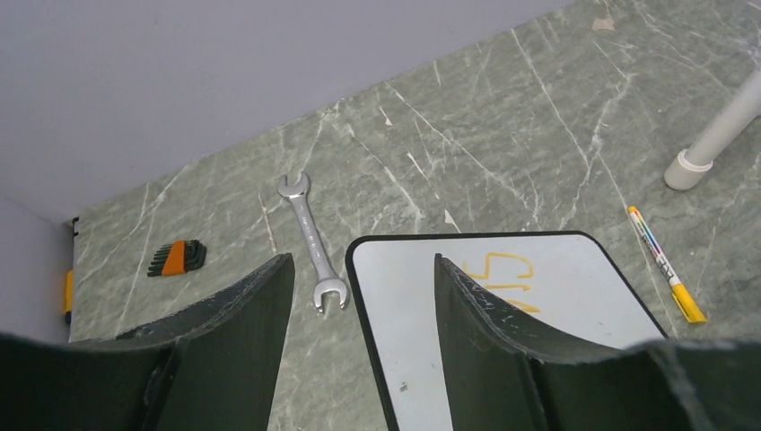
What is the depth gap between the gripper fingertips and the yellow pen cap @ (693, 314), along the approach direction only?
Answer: Along where the gripper points, the separation between its tips and the yellow pen cap @ (693, 314) is 9.1 cm.
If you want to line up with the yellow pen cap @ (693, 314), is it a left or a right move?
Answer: With the gripper as reference, the yellow pen cap @ (693, 314) sits to the right.
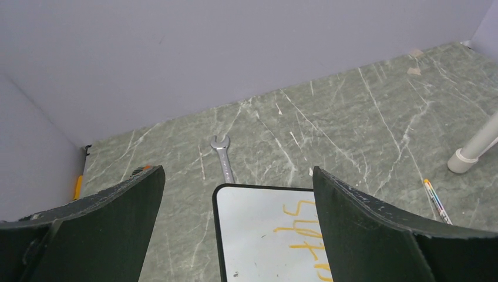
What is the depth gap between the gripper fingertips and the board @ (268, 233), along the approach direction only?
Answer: Along where the gripper points, the separation between its tips and the board @ (268, 233) is 3.5 cm.
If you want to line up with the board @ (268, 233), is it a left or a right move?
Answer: With the gripper as reference, the board @ (268, 233) sits to the right.
